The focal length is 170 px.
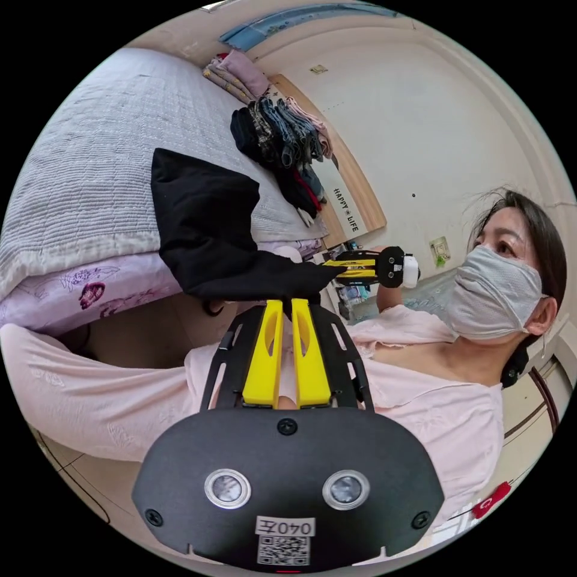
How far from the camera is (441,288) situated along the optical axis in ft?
4.141

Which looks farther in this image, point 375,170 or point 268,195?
point 375,170

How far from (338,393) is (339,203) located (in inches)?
58.32

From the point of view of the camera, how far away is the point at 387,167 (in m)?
1.046

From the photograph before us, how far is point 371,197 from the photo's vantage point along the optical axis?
1180 millimetres

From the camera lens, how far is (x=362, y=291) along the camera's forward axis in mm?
1382

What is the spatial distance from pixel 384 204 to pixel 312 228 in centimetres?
66.9

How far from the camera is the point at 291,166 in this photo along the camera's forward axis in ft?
2.865

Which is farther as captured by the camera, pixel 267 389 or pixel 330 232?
pixel 330 232

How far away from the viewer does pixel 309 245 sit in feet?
3.674

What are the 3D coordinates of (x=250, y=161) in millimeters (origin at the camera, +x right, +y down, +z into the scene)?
(-216, -720, 746)

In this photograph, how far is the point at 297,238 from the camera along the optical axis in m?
0.949

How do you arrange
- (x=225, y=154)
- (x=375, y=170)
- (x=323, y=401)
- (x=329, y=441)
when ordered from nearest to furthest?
(x=329, y=441) → (x=323, y=401) → (x=225, y=154) → (x=375, y=170)

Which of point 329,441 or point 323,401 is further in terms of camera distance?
point 323,401

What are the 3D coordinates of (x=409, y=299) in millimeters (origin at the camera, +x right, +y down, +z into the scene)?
(1164, 51, 1425)

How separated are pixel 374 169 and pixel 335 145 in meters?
0.398

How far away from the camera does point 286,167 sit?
876 mm

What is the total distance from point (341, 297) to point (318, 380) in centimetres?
126.4

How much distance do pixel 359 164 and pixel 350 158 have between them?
0.093m

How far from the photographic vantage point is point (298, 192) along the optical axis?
98.4 centimetres

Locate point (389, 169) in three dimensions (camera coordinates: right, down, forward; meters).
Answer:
(0.836, -1.041, 1.048)

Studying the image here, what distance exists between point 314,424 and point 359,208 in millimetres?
1509

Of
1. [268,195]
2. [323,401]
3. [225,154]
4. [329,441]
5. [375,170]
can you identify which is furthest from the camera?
[375,170]
